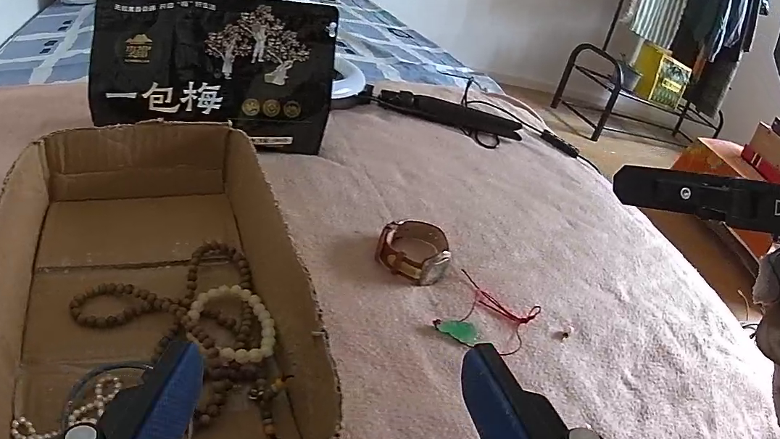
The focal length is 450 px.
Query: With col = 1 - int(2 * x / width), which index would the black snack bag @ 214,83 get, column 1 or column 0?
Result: column 1
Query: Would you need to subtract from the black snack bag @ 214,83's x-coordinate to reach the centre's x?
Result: no
